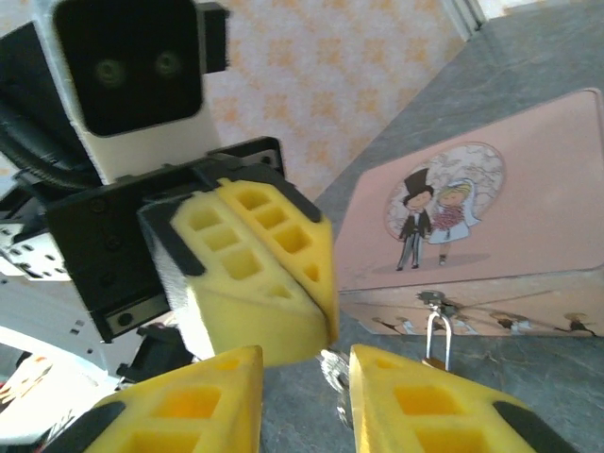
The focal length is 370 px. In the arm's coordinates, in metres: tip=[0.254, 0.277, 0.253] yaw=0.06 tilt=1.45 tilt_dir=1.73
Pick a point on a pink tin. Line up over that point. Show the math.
Pink tin: pixel (491, 217)
Going straight down, the gripper lands: below the picture
Error right in the picture ≈ 0.060 m
Error up in the picture ≈ 0.176 m
Picture right, in the arm's axes = (cos(yaw), sin(yaw)) = (cos(0.06), sin(0.06)) = (0.998, 0.060)
Picture up, in the arm's axes = (-sin(yaw), cos(yaw)) = (-0.060, 0.998)
Move = error right × picture right + error up × picture up = 0.060 × (0.998, 0.060) + 0.176 × (-0.060, 0.998) = (0.049, 0.179) m
Target = tip + move = (0.254, 0.277) + (0.049, 0.179) = (0.303, 0.456) m
Distance to move = √(0.049² + 0.179²) = 0.186 m
Lined up already (within 0.02 m)? 0.186 ≥ 0.02, so no
